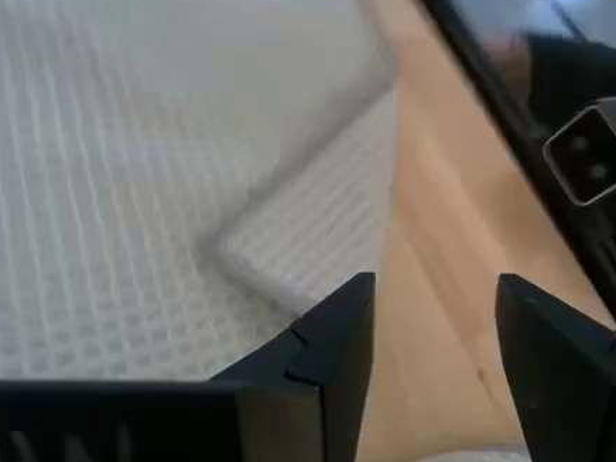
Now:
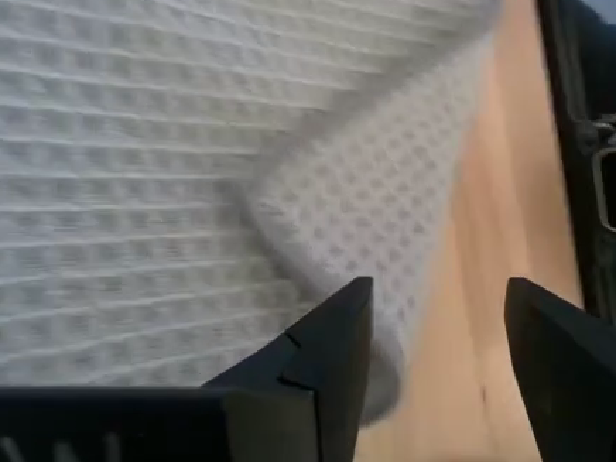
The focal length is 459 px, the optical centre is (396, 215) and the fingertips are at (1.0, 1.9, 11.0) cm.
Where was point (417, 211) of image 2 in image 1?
[356, 230]
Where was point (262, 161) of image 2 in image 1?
[218, 226]
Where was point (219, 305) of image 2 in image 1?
[209, 323]
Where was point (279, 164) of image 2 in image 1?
[233, 225]
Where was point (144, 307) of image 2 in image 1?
[154, 331]
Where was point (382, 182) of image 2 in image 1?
[321, 218]
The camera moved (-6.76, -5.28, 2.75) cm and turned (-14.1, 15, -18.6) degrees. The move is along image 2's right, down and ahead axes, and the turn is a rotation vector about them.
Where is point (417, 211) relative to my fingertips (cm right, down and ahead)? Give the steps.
Same point in image 1: (356, 230)
Lens distortion: small
Corrected for the turn = (356, 230) rotated by (14.1, -15, 18.6) degrees = (244, 79)
Disparity in x = 244 − 417 = -173 px
Pixels from centre = 244 − 396 = -152 px
Depth = (focal length × move right − pixels from centre × move ahead) ÷ disparity = (459 × (-6.76) − (-152) × 2.75) ÷ (-173) = (-3102.84 − (-418)) ÷ (-173) = -2684.84 ÷ (-173) = 15.5 cm
Right of the camera = (x − centre x) × depth ÷ focal length = (417 − 396) × 15.5 ÷ 459 = 0.7 cm
Down from the camera = (y − centre y) × depth ÷ focal length = (211 − 215) × 15.5 ÷ 459 = -0.1 cm
From the fingertips = (right, down, depth) − fingertips = (0.7, -0.1, 15.5) − (1.0, 1.9, 11.0) = (-0.3, -2.0, 4.5) cm
Would closing now pinch that exact spot? no
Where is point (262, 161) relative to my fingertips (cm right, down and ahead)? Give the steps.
Same point in image 1: (218, 226)
Lens distortion: small
Corrected for the turn = (218, 226) rotated by (14.1, -15, 18.6) degrees = (77, 13)
Disparity in x = 77 − 262 = -185 px
Pixels from centre = 77 − 396 = -319 px
Depth = (focal length × move right − pixels from centre × move ahead) ÷ disparity = (459 × (-6.76) − (-319) × 2.75) ÷ (-185) = (-3102.84 − (-877.25)) ÷ (-185) = -2225.59 ÷ (-185) = 12.0 cm
Right of the camera = (x − centre x) × depth ÷ focal length = (262 − 396) × 12.0 ÷ 459 = -3.5 cm
Down from the camera = (y − centre y) × depth ÷ focal length = (161 − 215) × 12.0 ÷ 459 = -1.4 cm
From the fingertips = (right, down, depth) − fingertips = (-3.5, -1.4, 12.0) − (1.0, 1.9, 11.0) = (-4.5, -3.3, 1.0) cm
Would closing now pinch that exact spot? no
